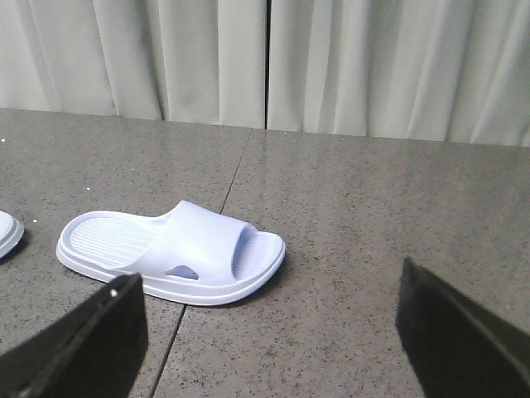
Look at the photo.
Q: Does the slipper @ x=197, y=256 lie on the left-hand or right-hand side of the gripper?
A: left
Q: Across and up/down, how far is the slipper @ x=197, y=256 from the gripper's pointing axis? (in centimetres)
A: left by 6.8, down by 12.9
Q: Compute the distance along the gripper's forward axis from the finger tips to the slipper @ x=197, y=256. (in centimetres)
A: 25.0
